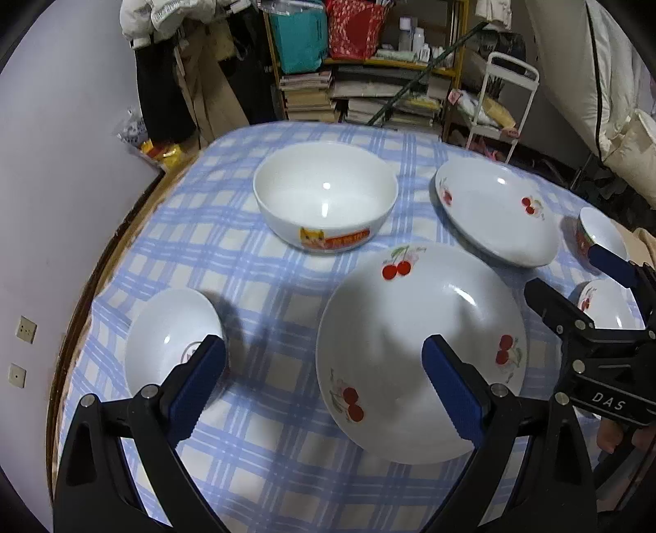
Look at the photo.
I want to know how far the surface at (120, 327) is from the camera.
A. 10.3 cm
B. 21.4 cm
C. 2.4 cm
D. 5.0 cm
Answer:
B
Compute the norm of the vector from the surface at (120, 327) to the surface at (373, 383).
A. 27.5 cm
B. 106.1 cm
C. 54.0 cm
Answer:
A
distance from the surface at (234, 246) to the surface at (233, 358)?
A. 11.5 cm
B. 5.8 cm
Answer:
A
